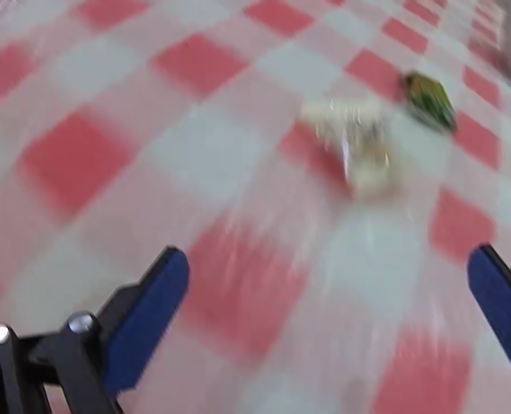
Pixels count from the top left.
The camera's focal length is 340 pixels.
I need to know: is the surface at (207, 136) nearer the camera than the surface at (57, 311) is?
no
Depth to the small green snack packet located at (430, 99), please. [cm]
24.7 cm
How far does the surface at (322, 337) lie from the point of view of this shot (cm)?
15.5 cm
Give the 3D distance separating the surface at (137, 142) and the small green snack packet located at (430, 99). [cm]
22.8 cm
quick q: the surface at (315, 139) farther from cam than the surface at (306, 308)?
yes
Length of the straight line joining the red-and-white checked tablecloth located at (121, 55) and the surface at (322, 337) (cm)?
22.3 cm
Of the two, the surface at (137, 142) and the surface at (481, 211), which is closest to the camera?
the surface at (137, 142)
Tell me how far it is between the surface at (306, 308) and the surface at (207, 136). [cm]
11.2 cm
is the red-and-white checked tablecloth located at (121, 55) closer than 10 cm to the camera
no
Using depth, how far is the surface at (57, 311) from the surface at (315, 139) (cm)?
18.2 cm
